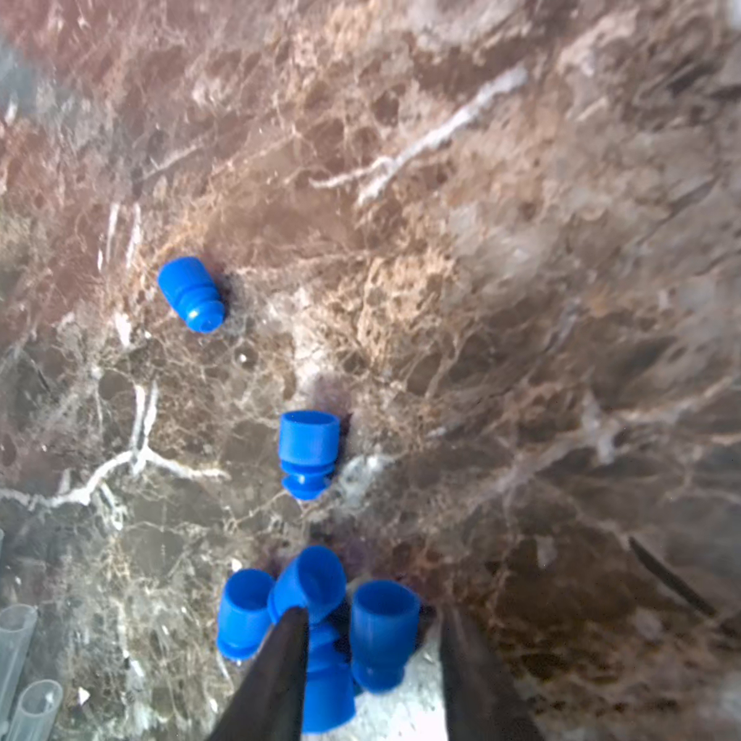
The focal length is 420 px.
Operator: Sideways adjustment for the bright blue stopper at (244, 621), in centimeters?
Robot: Left 3.5 cm.
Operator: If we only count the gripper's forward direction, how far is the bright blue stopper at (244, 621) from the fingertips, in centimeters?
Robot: About 1.0 cm.
